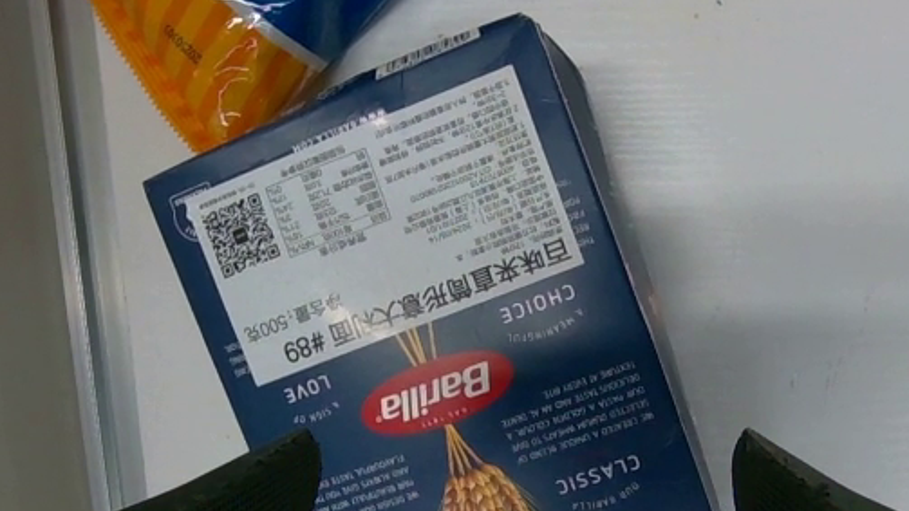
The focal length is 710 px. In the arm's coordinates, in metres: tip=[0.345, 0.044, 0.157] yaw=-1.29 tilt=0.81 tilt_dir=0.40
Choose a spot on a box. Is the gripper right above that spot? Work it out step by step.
Box: at (414, 289)
Where the gripper would land: (559, 396)
Offset right in the picture ≈ -0.045 m
Offset up in the picture ≈ 0.033 m
Picture right, in the arm's axes = (cos(yaw), sin(yaw)) = (cos(-1.29), sin(-1.29)) = (0.277, -0.961)
Picture up, in the arm's axes = (-sin(yaw), cos(yaw)) = (0.961, 0.277)
Move = offset right × picture right + offset up × picture up = -0.045 × (0.277, -0.961) + 0.033 × (0.961, 0.277) = (0.019, 0.052) m
Goal = tip + move = (0.345, 0.044) + (0.019, 0.052) = (0.364, 0.096) m
Distance to move = √(0.019² + 0.052²) = 0.055 m
Lined up (within 0.02 m)? 0.055 ≥ 0.02, so no
